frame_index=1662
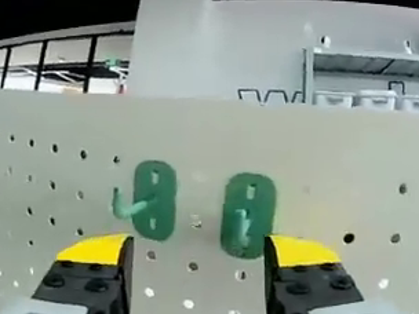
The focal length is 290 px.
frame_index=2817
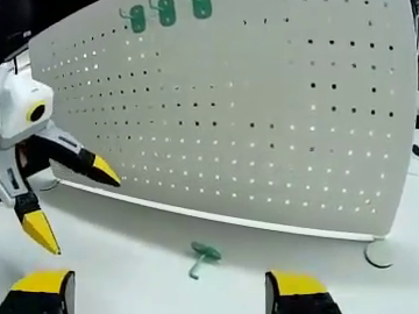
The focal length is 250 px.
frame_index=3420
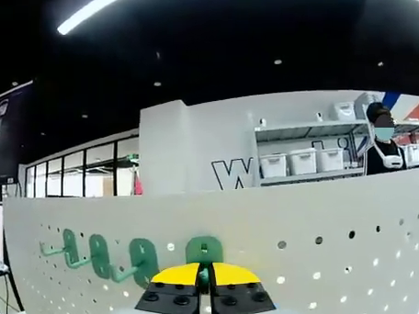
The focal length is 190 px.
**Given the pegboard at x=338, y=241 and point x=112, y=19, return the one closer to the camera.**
The pegboard at x=338, y=241

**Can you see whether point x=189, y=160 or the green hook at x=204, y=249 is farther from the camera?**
Point x=189, y=160

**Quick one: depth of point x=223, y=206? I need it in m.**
0.12 metres

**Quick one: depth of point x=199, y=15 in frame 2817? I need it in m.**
0.28 metres

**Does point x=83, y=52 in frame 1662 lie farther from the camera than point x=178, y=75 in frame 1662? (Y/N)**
Y

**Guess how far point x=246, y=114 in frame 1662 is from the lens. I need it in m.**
0.14 metres

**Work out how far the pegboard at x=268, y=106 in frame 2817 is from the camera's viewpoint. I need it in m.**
0.29 metres

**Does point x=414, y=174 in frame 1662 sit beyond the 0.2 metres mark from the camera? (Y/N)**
N

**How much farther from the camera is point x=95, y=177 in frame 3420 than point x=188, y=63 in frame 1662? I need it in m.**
1.13 metres

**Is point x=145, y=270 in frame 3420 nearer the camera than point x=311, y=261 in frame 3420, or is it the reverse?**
Point x=311, y=261 in frame 3420

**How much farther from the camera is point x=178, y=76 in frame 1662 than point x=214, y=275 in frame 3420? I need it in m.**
2.54 metres

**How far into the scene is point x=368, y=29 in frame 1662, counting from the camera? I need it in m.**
2.20 metres

